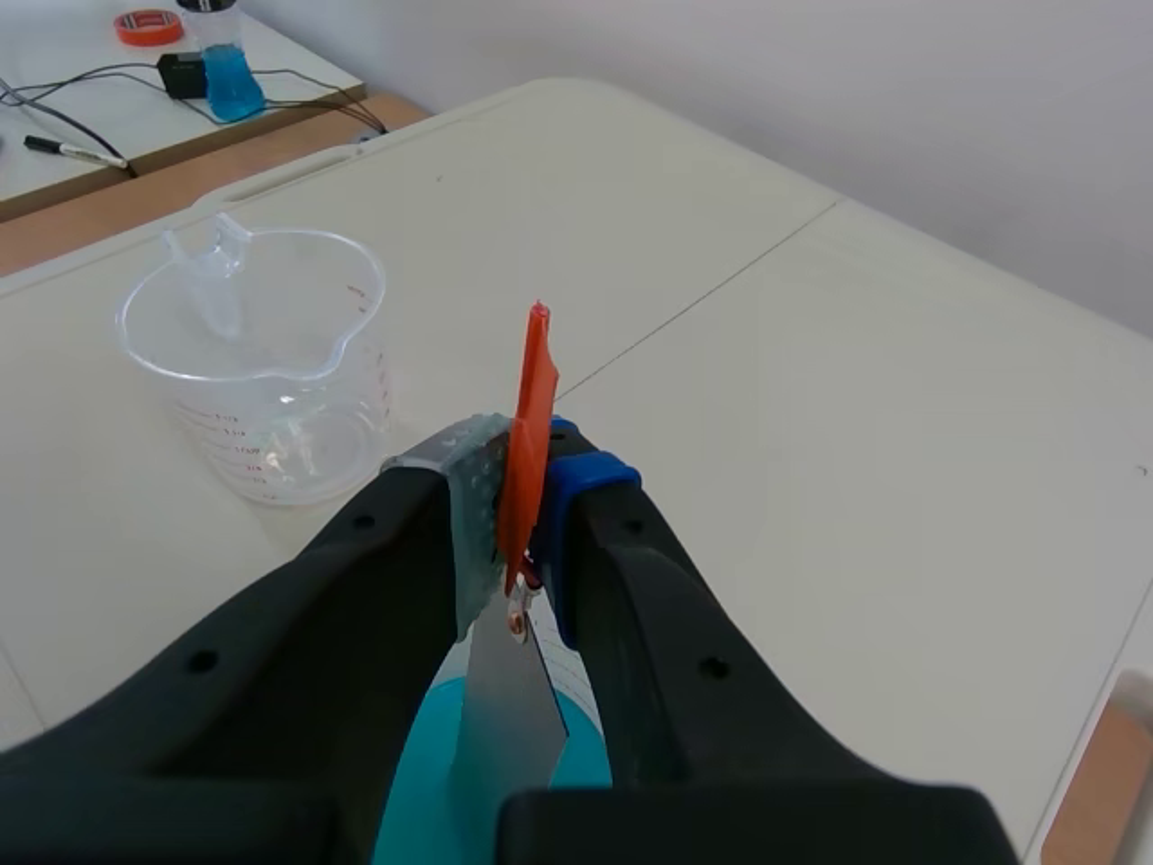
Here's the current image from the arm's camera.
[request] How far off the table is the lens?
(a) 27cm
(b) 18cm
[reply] (a) 27cm
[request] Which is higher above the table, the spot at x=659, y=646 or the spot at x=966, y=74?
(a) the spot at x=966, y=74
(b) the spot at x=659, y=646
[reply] (b) the spot at x=659, y=646
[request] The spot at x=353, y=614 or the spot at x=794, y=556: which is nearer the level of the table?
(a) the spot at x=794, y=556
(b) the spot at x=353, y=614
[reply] (a) the spot at x=794, y=556
